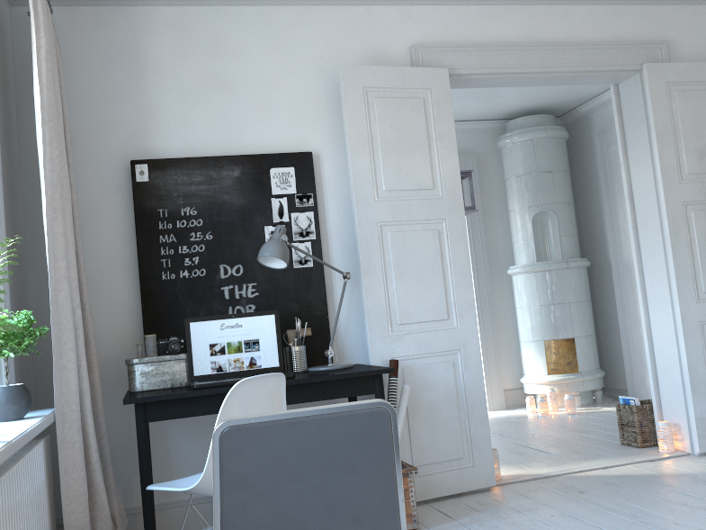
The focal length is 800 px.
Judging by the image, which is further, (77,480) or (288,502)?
(77,480)

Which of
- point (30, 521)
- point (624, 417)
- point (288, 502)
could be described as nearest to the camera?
point (288, 502)

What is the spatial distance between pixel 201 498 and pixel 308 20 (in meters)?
2.61

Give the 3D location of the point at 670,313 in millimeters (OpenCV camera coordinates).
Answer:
(1906, 291, 4812)

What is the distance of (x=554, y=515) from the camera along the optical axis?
371 cm

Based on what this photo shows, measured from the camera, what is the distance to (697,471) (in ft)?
14.1

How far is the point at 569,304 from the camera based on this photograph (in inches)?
287

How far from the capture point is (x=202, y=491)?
9.26 feet

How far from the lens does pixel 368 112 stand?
428 cm

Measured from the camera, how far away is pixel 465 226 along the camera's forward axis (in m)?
4.44

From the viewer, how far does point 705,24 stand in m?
5.05

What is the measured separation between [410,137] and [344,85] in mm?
458

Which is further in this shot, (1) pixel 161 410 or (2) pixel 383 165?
(2) pixel 383 165

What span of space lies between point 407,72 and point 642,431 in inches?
107

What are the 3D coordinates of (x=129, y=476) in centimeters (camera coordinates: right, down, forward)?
(-111, 105, 396)

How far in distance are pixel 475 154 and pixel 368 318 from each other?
4.08 m

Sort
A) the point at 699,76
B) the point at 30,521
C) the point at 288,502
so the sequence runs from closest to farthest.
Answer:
1. the point at 288,502
2. the point at 30,521
3. the point at 699,76

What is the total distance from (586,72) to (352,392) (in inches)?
101

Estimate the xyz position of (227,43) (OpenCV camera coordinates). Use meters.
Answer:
(-0.68, -1.20, 4.28)

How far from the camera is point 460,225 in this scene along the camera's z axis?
14.5 feet

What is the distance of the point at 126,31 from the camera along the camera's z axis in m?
4.16

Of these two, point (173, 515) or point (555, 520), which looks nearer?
point (555, 520)

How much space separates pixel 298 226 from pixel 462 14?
5.31 feet
